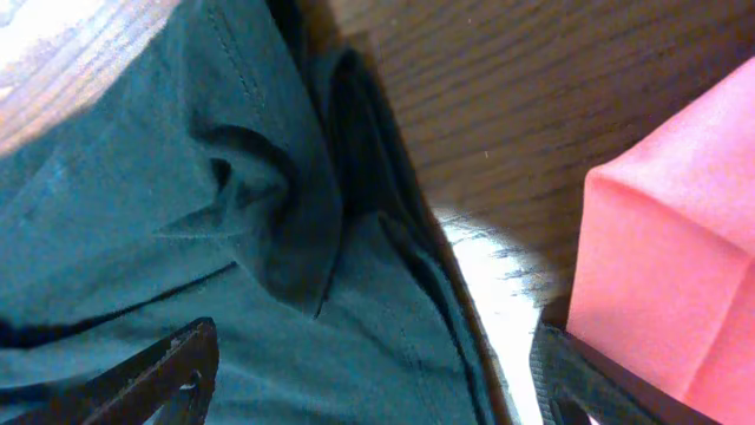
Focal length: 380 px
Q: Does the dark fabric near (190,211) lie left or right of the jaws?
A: Left
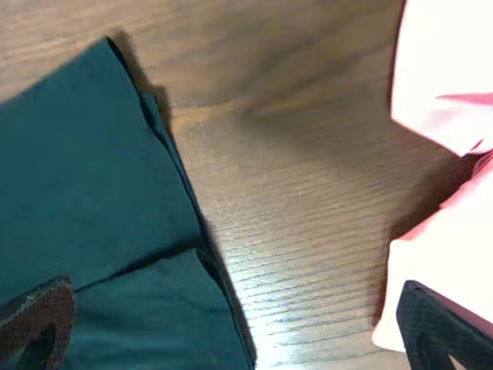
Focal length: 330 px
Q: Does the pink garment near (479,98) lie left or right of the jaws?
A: Right
